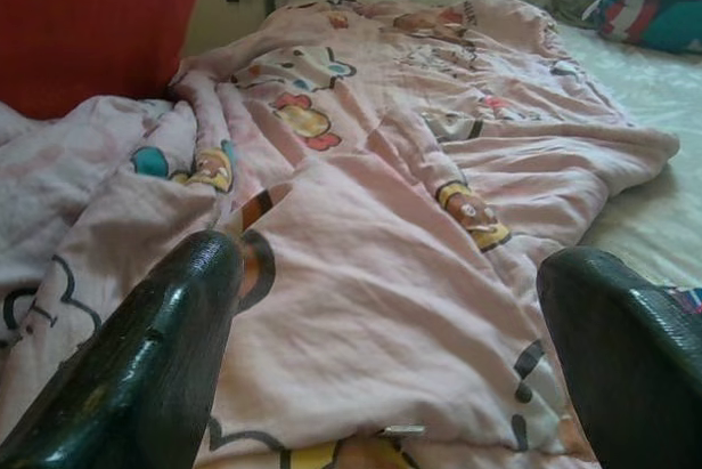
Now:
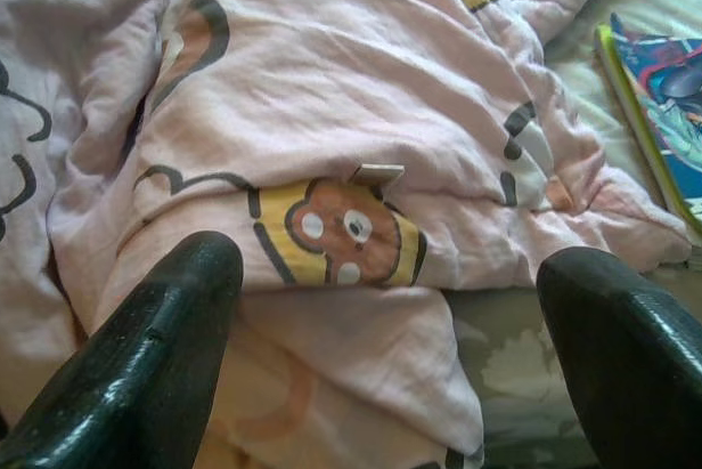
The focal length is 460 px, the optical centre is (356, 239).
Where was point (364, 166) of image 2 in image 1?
[388, 428]
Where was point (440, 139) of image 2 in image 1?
[455, 390]
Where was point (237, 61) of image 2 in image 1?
[281, 306]
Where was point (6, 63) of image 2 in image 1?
[75, 274]
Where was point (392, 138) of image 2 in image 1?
[412, 393]
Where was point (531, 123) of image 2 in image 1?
[541, 361]
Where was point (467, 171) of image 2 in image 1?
[480, 420]
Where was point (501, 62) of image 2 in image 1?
[510, 303]
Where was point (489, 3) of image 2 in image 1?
[498, 245]
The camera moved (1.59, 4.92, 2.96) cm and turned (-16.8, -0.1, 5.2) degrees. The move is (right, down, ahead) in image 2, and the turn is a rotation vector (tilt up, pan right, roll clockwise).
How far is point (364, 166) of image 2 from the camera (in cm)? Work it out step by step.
Match in image 1: (388, 428)
Lens distortion: small
With the camera's turn undone = (388, 428) rotated by (16.8, 0.1, -5.2) degrees = (396, 280)
Parallax in y = 280 - 166 = 114 px
Pixels from centre = 280 - 239 = 41 px
Depth = (focal length * move down - pixels from centre * move ahead) / parallax = (460 * 4.92 - 41 * 2.96) / 114 = (2263.2 - 121.36) / 114 = 2141.84 / 114 = 18.8 cm
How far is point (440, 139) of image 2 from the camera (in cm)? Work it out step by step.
Match in image 1: (455, 390)
Lens distortion: small
With the camera's turn undone = (455, 390) rotated by (16.8, 0.1, -5.2) degrees = (458, 241)
Parallax in y = 241 - 139 = 102 px
Pixels from centre = 241 - 239 = 2 px
Depth = (focal length * move down - pixels from centre * move ahead) / parallax = (460 * 4.92 - 2 * 2.96) / 102 = (2263.2 - 5.92) / 102 = 2257.28 / 102 = 22.1 cm
